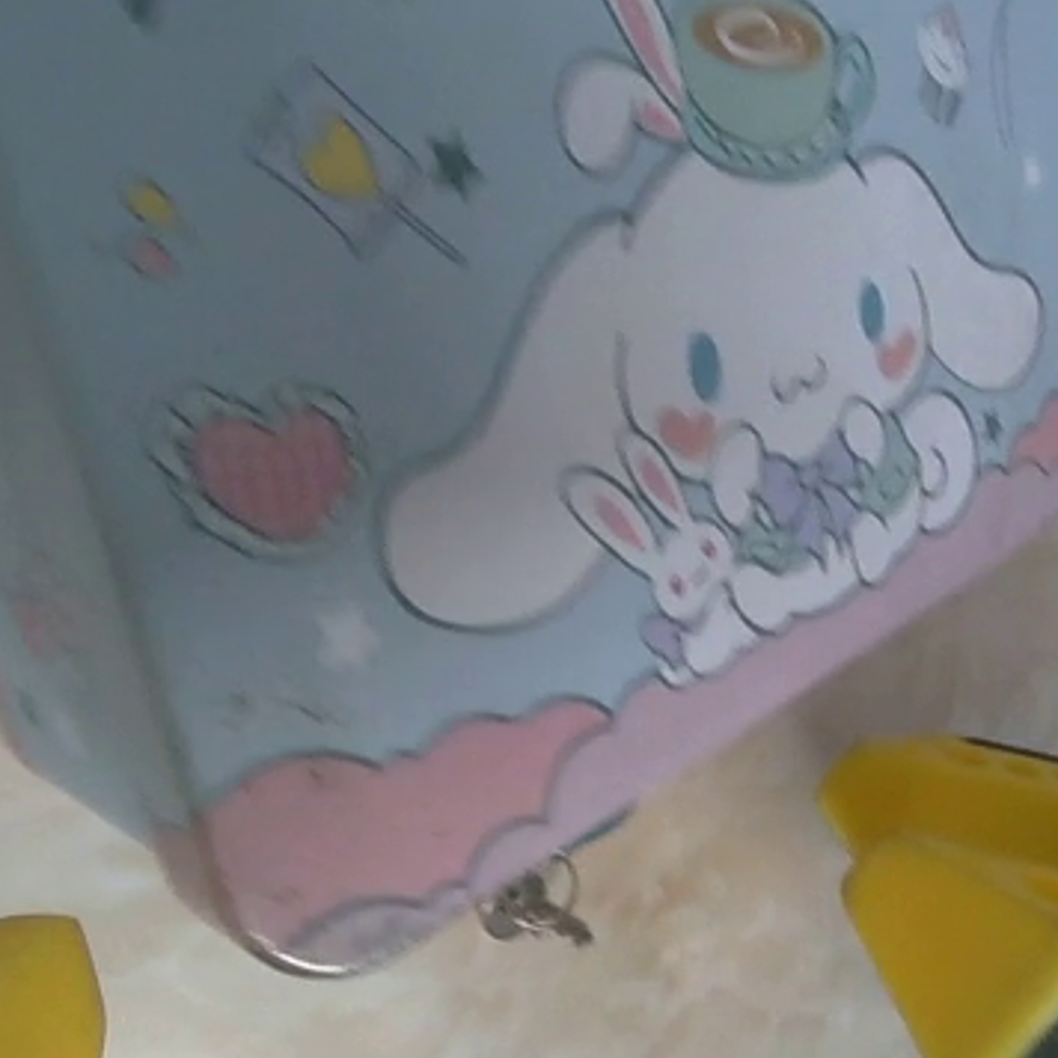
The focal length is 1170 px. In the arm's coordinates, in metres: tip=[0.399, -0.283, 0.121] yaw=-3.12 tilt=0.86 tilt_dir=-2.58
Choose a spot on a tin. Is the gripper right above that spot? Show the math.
Tin: at (417, 283)
Going straight down, the gripper lands at: (405, 895)
Offset right in the picture ≈ 0.000 m
Offset up in the picture ≈ 0.058 m
Picture right, in the arm's axes = (cos(yaw), sin(yaw)) = (cos(-3.12), sin(-3.12)) = (-1.000, -0.022)
Picture up, in the arm's axes = (-sin(yaw), cos(yaw)) = (0.022, -1.000)
Move = offset right * picture right + offset up * picture up = 0.000 * (-1.000, -0.022) + 0.058 * (0.022, -1.000) = (0.001, -0.058) m
Goal = tip + move = (0.399, -0.283) + (0.001, -0.058) = (0.400, -0.341) m
Distance to move = sqrt(0.001^2 + (-0.058)^2) = 0.058 m
Lined up (within 0.02 m)? 0.058 >= 0.02, so no
